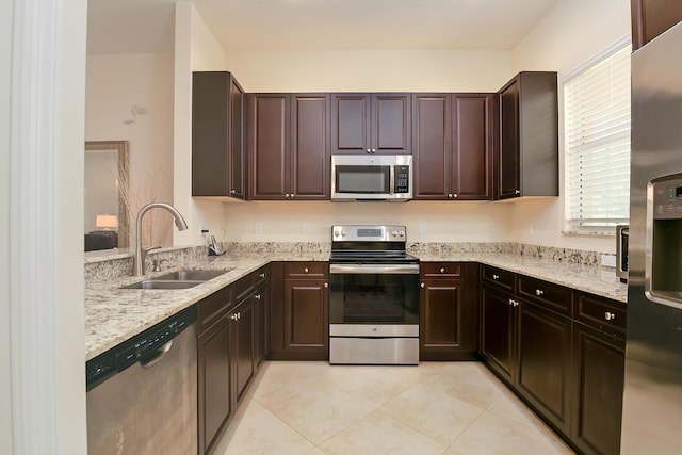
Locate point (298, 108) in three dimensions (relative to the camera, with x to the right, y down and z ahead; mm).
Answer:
(-400, -1134, 2930)

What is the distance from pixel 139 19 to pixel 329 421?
3561mm

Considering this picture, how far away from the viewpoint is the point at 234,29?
2865 mm

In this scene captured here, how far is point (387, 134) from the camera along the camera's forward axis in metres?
2.94

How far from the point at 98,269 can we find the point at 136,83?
252 centimetres

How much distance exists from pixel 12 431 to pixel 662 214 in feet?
5.69

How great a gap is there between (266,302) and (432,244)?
1.76 metres

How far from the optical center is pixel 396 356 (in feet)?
8.64

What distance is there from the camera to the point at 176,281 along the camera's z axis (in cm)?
182

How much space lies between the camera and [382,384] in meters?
2.33

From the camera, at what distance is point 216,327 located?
159 cm

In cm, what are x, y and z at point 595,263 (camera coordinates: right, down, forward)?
(174, 25, 211)

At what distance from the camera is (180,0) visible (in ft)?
8.30

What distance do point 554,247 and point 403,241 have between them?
4.20 ft

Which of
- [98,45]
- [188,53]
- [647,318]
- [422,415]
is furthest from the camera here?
[98,45]

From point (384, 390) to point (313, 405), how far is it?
53 cm

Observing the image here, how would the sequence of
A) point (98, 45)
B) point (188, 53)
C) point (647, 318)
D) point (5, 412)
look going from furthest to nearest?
1. point (98, 45)
2. point (188, 53)
3. point (647, 318)
4. point (5, 412)

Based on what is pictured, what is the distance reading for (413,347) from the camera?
2.64 metres

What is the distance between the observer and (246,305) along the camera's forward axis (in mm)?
2096

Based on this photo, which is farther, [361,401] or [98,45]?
[98,45]

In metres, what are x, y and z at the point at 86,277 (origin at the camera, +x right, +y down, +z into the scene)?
(-1.28, 0.25, 1.56)

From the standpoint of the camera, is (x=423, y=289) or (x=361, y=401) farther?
(x=423, y=289)
